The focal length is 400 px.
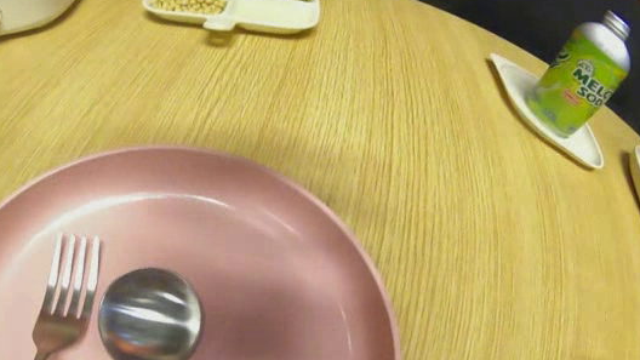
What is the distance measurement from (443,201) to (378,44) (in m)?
0.21

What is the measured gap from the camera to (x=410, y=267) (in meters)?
0.22

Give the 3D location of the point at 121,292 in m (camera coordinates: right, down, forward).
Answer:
(-0.086, 0.055, 0.150)

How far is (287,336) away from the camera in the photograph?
0.17m

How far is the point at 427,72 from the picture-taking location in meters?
0.37

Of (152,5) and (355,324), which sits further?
(152,5)

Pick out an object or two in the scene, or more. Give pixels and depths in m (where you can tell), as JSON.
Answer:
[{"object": "wooden table", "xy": [434, 130], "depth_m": 0.307}, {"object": "green bottle", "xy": [582, 75]}, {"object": "fork", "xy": [46, 348], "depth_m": 0.125}, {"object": "pink plate", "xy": [313, 312], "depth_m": 0.177}, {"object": "small white dish", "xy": [586, 148]}, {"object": "divided tray", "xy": [233, 0], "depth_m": 0.350}]

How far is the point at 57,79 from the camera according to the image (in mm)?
256

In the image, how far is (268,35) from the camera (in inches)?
13.49

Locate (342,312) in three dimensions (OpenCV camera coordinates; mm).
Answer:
(13, 69, 179)

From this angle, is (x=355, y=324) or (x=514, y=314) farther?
(x=514, y=314)

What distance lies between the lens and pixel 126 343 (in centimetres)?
13.8

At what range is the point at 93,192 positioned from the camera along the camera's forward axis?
0.578 feet

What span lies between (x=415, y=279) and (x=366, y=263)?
0.06 meters

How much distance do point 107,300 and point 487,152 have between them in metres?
0.30

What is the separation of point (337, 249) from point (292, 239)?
0.077ft

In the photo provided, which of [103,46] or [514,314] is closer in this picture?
[514,314]

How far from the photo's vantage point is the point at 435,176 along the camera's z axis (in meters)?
0.27
